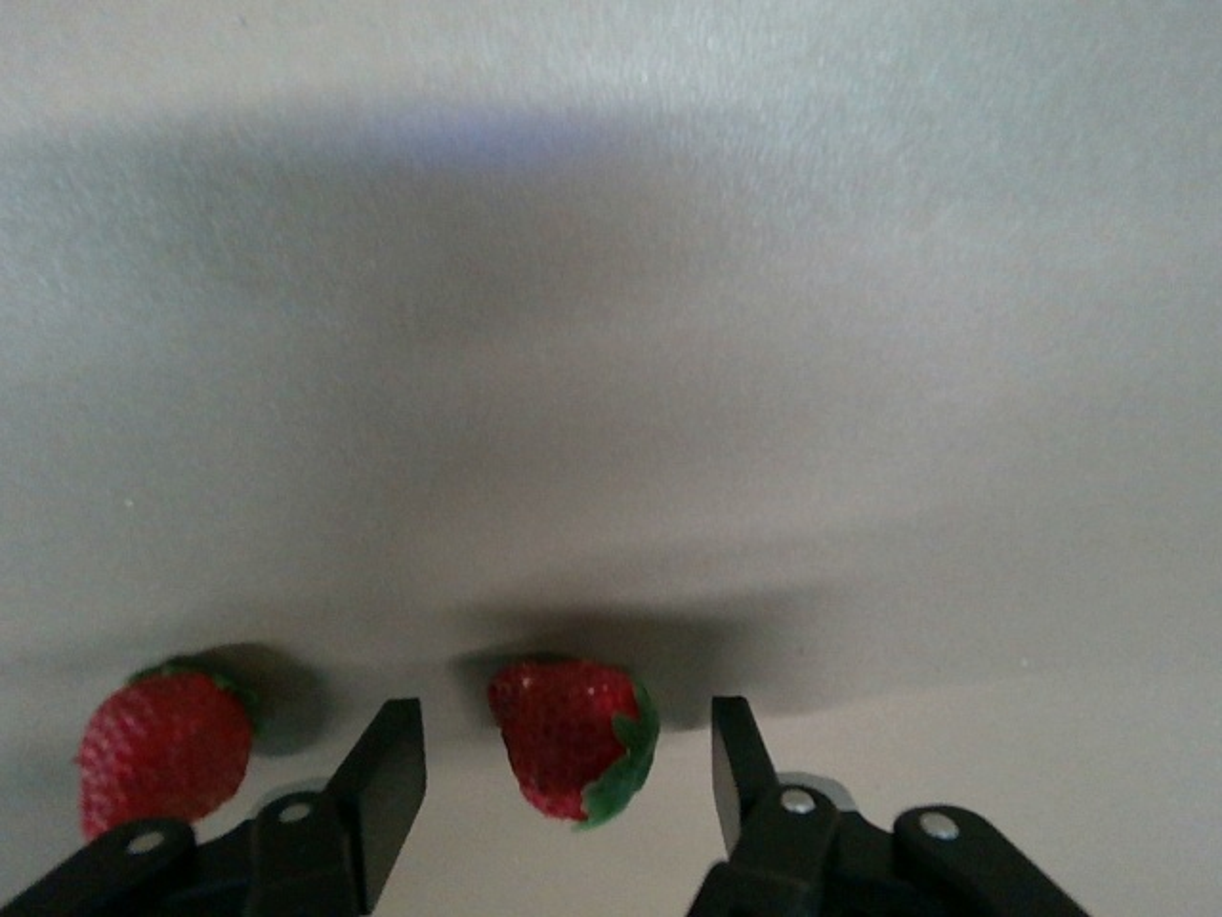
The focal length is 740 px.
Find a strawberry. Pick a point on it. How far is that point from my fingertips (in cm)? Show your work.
Where the fingertips would meet: pixel (567, 730), depth: about 16.4 cm
Strawberry: pixel (575, 717), depth: about 15.0 cm
Forward = object depth - fingertip depth = 15.0 - 16.4 = -1.4 cm
Right of the fingertips: about 0.3 cm
Down from the fingertips: about -0.8 cm
Total distance = sqrt(forward^2 + right^2 + down^2) = sqrt((-1.4)^2 + 0.3^2 + (-0.8)^2) = 1.6 cm
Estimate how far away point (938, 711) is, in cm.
17.4
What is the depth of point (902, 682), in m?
0.17
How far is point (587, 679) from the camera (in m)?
0.15
